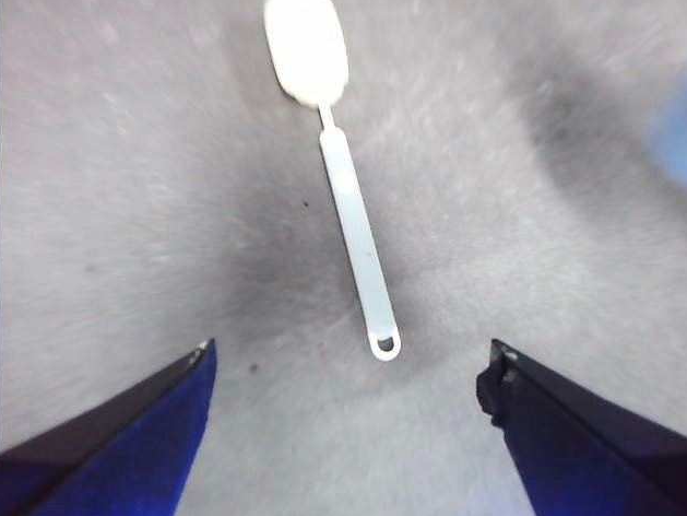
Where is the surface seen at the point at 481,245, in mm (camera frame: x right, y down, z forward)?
(99, -9, 354)

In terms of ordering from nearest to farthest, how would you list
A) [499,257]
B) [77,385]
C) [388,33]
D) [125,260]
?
[77,385] < [125,260] < [499,257] < [388,33]

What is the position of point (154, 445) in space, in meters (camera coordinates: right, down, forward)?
(-0.031, 0.030, 0.081)

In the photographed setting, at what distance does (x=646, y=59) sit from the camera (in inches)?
17.34

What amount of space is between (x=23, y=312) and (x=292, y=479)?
191 mm

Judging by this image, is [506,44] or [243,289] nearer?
[243,289]

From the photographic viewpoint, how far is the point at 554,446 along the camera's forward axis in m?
0.082

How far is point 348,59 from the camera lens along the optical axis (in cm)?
40.9

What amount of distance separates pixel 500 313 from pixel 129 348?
0.785ft

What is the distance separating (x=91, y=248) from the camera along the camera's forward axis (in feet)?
1.069

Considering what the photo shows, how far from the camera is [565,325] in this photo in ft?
1.105

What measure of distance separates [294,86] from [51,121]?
17.5cm

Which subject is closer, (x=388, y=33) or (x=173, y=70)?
(x=173, y=70)

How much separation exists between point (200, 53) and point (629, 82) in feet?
1.190

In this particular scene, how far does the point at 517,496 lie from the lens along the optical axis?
84 mm

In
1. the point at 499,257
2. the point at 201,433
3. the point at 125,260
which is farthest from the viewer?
the point at 499,257

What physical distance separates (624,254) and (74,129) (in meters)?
0.407

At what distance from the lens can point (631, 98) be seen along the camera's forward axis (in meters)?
0.420

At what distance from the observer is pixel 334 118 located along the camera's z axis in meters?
0.385

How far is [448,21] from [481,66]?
0.176 feet

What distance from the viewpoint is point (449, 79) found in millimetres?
410

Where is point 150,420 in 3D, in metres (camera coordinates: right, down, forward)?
(-0.031, 0.026, 0.082)

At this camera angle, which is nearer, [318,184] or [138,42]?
[318,184]
